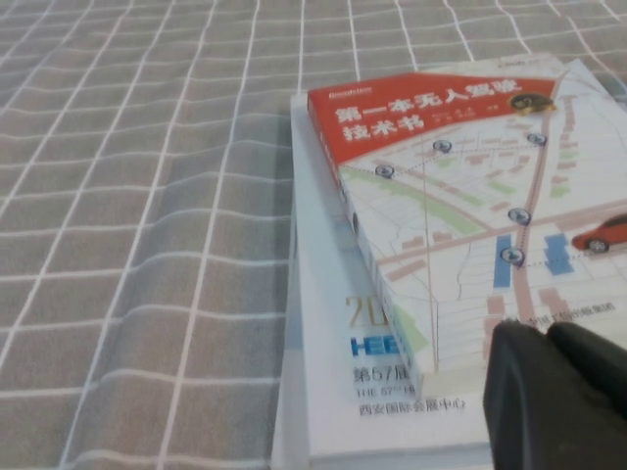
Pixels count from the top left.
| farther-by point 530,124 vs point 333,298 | 2.6 inches |
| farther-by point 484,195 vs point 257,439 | 2.2 inches |
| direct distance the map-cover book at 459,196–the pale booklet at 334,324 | 3.8 inches |
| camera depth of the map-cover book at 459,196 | 12.0 inches |
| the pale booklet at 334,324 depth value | 10.6 inches |
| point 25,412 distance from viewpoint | 10.6 inches |
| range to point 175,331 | 11.4 inches |
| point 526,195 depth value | 11.8 inches |
